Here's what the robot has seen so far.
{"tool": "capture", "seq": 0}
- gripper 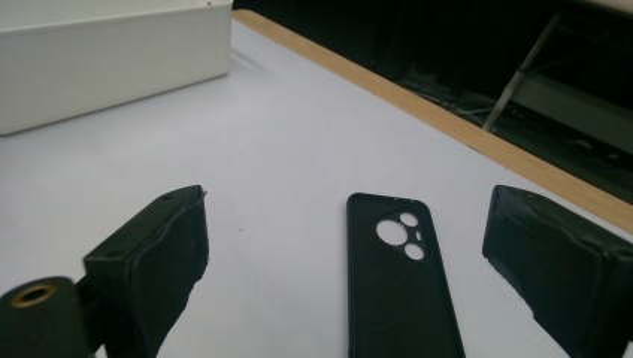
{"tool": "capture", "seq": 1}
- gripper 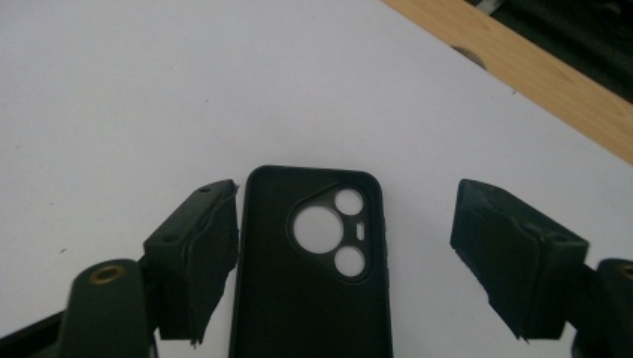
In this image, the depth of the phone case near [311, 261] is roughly 177 mm.
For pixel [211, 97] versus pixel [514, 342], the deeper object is pixel [211, 97].
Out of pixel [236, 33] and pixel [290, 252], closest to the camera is pixel [290, 252].
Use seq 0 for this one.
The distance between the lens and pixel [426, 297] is 247 mm.
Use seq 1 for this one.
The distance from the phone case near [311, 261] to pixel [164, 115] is 129 mm.
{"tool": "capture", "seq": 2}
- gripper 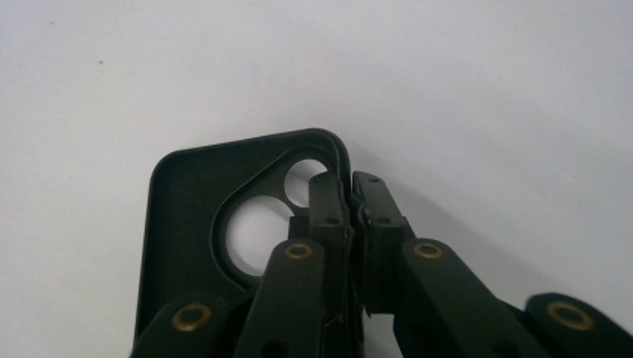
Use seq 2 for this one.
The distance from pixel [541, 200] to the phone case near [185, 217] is 130 mm.
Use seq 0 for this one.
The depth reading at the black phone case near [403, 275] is 258 mm.
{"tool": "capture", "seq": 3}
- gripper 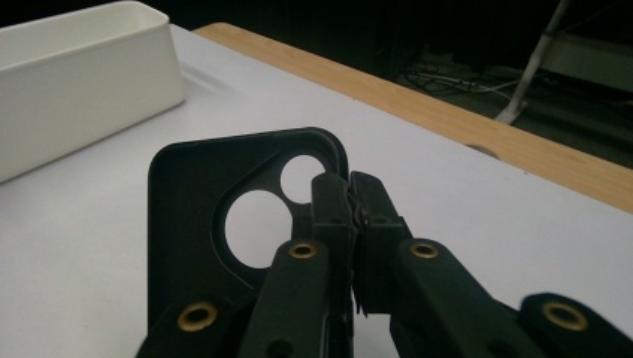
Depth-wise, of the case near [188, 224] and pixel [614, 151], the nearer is the case near [188, 224].
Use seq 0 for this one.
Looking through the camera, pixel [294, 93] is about 437 mm away.
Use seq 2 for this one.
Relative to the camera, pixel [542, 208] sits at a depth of 124 mm.
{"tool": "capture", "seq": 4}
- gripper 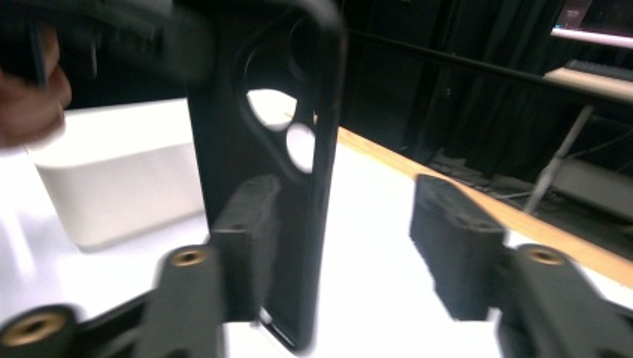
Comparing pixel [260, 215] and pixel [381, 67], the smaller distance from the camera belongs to pixel [260, 215].
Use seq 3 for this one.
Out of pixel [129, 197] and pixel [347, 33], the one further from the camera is pixel [347, 33].
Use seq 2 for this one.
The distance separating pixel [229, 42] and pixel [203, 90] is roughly 27 mm.
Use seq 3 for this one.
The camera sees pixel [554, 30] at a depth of 1259 mm.
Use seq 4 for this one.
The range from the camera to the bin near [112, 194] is 276 mm.
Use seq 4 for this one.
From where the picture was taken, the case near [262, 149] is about 131 mm away.
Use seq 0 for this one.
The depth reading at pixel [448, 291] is 251 mm.
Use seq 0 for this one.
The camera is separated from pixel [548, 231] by 73 mm.
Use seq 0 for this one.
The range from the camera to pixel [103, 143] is 314 mm.
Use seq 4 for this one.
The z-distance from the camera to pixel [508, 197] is 1815 mm.
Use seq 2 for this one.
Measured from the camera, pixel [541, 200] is 125 mm away.
